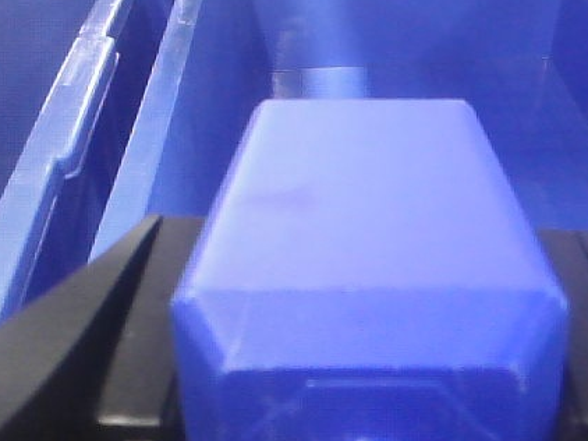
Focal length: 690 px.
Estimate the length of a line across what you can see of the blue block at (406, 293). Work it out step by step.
Real size ≈ 4.1 cm
Endpoints: (176, 293), (562, 293)
Size in pixels = 562 − 176 = 386 px
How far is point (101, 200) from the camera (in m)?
0.40
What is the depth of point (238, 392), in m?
0.07
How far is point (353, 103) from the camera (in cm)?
11.9
